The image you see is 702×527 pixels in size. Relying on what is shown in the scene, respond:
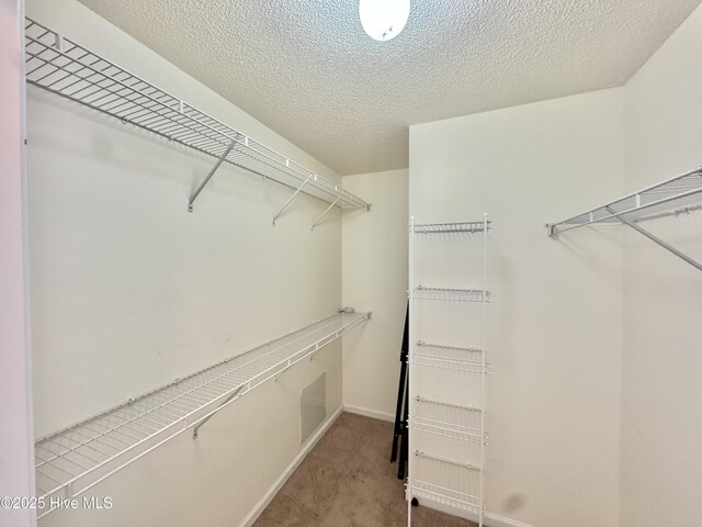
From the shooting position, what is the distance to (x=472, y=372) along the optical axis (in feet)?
5.41

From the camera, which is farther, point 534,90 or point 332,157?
point 332,157

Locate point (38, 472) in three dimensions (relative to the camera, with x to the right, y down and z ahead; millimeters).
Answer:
(-898, 601, 763)

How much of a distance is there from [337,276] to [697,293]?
7.38 ft

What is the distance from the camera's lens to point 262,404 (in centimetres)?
170

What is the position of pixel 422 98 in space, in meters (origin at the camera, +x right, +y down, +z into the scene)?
(0.40, -0.92, 1.47)

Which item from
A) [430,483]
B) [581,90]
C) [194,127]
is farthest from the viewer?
[430,483]

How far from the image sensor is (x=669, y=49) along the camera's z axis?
3.52ft

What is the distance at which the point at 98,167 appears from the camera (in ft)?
3.07

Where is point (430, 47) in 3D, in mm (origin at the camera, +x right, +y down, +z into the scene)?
(335, -907, 1116)

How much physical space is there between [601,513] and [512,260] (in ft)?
4.62

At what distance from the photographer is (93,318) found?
91cm

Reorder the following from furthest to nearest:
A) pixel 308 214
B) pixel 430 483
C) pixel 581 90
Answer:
pixel 308 214, pixel 430 483, pixel 581 90

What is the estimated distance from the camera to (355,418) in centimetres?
269

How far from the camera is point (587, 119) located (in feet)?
4.68

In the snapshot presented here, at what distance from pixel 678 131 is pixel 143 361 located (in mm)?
2314

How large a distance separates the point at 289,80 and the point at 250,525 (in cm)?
248

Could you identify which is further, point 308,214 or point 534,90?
point 308,214

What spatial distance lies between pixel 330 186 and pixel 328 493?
222cm

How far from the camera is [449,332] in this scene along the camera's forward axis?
171 centimetres

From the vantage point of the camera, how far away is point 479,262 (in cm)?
164

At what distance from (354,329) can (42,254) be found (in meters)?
2.30
